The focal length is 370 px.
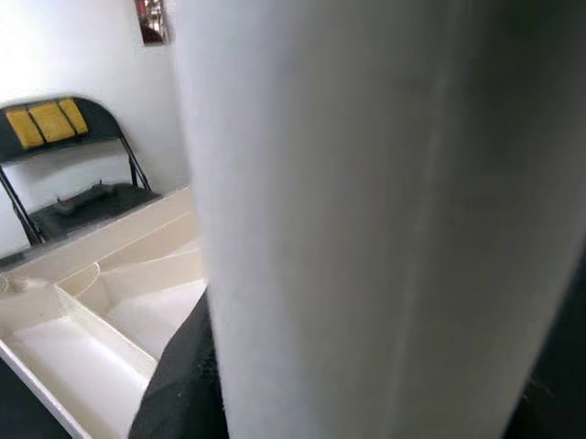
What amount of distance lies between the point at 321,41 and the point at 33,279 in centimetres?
33.9

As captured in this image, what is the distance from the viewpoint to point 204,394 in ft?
0.208

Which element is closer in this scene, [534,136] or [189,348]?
[534,136]

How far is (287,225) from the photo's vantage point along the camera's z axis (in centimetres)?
5.0

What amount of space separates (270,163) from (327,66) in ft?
0.045

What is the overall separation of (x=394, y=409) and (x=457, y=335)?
0.016 meters

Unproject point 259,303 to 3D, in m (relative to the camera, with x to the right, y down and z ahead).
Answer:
(-0.005, 0.013, 0.056)

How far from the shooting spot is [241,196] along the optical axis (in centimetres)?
5.1

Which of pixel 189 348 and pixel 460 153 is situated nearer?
pixel 460 153

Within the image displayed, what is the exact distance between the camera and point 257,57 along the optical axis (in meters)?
0.044

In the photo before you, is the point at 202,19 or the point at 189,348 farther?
the point at 189,348

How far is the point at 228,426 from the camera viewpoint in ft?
0.225

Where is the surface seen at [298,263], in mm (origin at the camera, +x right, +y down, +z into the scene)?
(1, 7, 52)

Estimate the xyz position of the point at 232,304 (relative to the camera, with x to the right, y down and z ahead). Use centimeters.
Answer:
(-1.0, 1.4, 5.9)

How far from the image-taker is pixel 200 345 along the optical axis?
0.220ft

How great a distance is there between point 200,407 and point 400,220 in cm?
4.5

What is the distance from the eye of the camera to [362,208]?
0.047 meters

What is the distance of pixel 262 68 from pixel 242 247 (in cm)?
2.5

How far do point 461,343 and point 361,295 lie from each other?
1.8 cm

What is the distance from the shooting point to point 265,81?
45 mm

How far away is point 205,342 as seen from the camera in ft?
0.220
